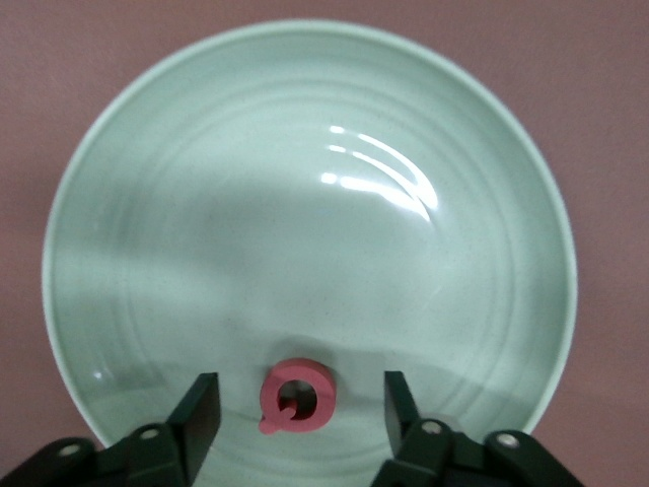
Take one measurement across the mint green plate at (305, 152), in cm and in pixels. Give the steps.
Physical size ≈ 19.2 cm
Edges: (44, 254), (574, 254)
Size in pixels = 574 - 44 = 530 px
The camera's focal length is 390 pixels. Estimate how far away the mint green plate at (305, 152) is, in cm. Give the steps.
Depth = focal length × physical size / size in pixels = 390 × 19.2 / 530 = 14.1 cm
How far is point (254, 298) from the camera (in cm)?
16.6
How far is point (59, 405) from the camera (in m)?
0.179
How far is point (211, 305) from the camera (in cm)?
16.7
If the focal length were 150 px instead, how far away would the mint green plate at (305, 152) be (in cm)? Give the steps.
Depth = focal length × physical size / size in pixels = 150 × 19.2 / 530 = 5.4 cm
